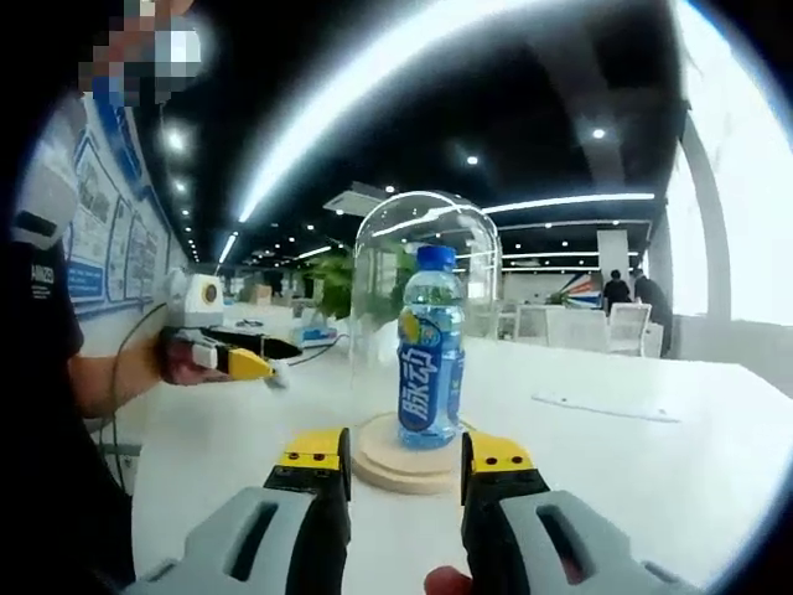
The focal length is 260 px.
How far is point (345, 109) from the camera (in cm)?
207.7
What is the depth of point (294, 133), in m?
2.326
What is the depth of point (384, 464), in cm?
21.1
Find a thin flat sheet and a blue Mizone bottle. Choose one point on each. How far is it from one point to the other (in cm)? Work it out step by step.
Thin flat sheet: pixel (606, 408), depth ≈ 32.2 cm
Blue Mizone bottle: pixel (433, 353), depth ≈ 23.6 cm
Difference in the image plane ≈ 33.7 cm
Depth difference = 32.2 − 23.6 = 8.6 cm
Total distance = √(difference in the image plane² + depth difference²) = √(33.7² + 8.6²) = 34.8 cm
